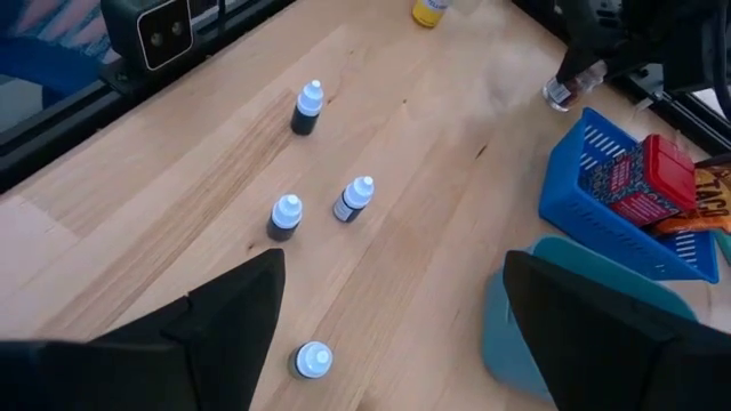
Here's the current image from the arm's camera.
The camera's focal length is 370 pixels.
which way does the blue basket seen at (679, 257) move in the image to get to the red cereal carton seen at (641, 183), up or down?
Up.
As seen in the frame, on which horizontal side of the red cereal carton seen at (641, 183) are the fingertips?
Left.
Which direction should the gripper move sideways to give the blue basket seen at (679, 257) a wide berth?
Left.
